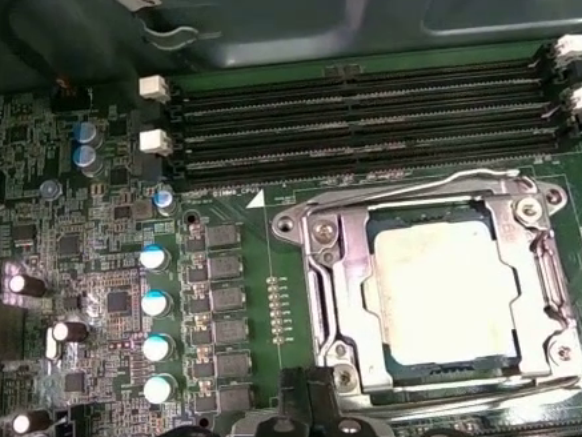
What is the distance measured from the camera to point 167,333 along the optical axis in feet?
0.576

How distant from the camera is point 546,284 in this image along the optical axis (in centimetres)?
17.7

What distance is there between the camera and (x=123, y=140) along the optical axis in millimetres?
192

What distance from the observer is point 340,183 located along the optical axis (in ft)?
0.620

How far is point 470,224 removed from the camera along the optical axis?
17.8cm

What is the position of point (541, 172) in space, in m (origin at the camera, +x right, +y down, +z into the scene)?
(0.090, -0.017, 0.192)

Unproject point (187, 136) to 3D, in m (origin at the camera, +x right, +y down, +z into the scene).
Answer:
(-0.037, -0.030, 0.188)

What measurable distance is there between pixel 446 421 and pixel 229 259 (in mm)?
85

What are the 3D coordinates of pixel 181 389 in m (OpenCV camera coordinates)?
(-0.035, 0.055, 0.172)

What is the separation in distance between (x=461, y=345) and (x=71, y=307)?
127 millimetres

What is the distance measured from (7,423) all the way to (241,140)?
4.74 inches

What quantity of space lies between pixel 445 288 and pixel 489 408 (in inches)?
1.55

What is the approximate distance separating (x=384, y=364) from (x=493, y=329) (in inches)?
1.43

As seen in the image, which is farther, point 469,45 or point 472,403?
point 469,45

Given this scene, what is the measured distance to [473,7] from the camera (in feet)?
0.600

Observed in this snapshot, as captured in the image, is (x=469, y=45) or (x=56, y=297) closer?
(x=56, y=297)

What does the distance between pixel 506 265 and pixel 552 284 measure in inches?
0.63

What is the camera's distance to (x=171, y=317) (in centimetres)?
17.7

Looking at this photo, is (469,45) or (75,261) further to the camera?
(469,45)

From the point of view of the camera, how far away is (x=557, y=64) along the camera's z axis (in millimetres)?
188

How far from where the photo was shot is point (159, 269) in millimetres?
177
